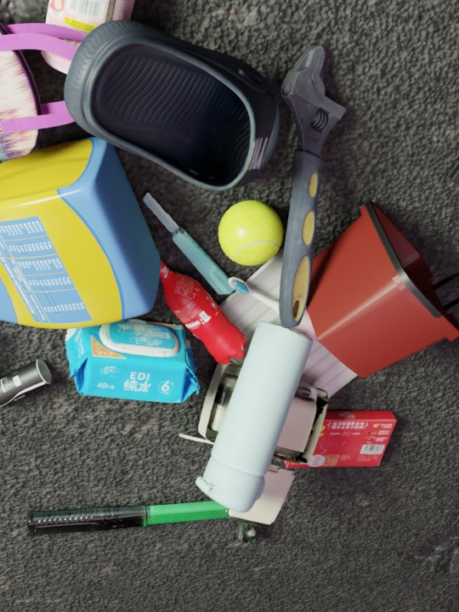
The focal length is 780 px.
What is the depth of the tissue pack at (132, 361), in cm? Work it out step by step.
Opposite edges: (66, 357), (194, 363)
Actual size parallel to the image plane ≈ 13.8 cm
Size in the image = √((194 - 66)² + (363 - 357)²) = 128 px
Depth = focal length × actual size / size in the image = 780 × 13.8 / 128 = 84.1 cm
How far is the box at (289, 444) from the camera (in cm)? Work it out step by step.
Opposite edges: (301, 383), (254, 523)
Actual size parallel to the image plane ≈ 18.0 cm
Size in the image = √((301 - 254)² + (523 - 383)²) = 148 px
Depth = focal length × actual size / size in the image = 780 × 18.0 / 148 = 94.9 cm
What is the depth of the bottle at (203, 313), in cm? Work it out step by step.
Opposite edges: (161, 263), (242, 359)
Actual size parallel to the image plane ≈ 13.6 cm
Size in the image = √((242 - 161)² + (359 - 263)²) = 126 px
Depth = focal length × actual size / size in the image = 780 × 13.6 / 126 = 84.2 cm
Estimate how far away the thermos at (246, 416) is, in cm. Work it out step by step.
Opposite edges: (293, 329), (223, 506)
Actual size parallel to the image plane ≈ 20.9 cm
Size in the image = √((293 - 223)² + (506 - 329)²) = 190 px
Depth = focal length × actual size / size in the image = 780 × 20.9 / 190 = 85.8 cm
